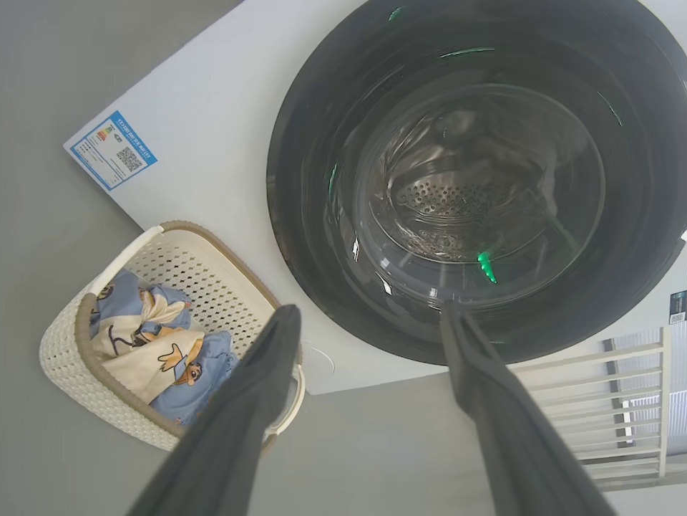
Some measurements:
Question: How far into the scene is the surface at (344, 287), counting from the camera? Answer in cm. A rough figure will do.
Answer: Approximately 50 cm.

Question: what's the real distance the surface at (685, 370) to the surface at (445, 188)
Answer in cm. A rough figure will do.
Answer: 209 cm

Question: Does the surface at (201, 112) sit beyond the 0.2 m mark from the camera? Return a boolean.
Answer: True

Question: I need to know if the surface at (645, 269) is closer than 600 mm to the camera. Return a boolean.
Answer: True

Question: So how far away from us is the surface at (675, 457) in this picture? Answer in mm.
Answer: Depth: 2116 mm.

